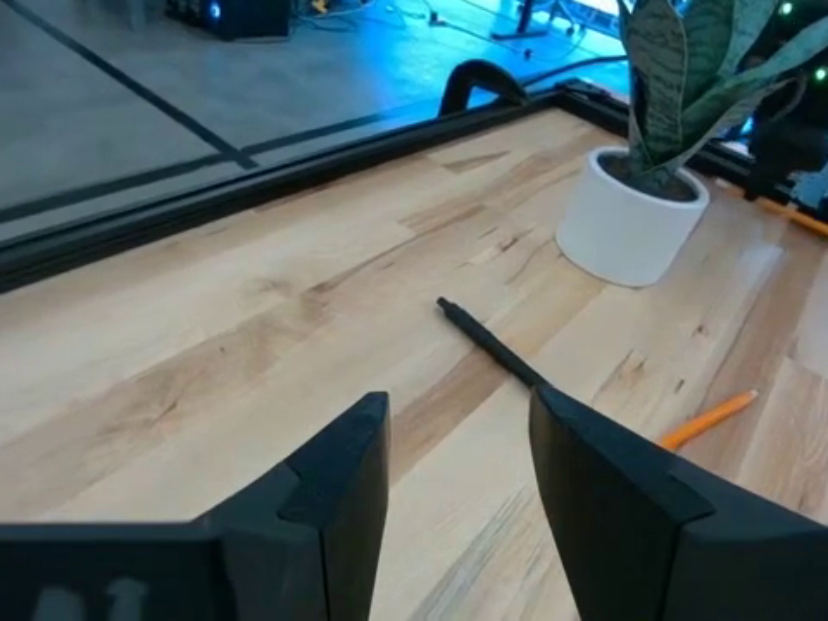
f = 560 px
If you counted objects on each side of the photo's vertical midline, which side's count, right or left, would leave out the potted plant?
left

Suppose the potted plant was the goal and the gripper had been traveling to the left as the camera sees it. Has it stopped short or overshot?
overshot

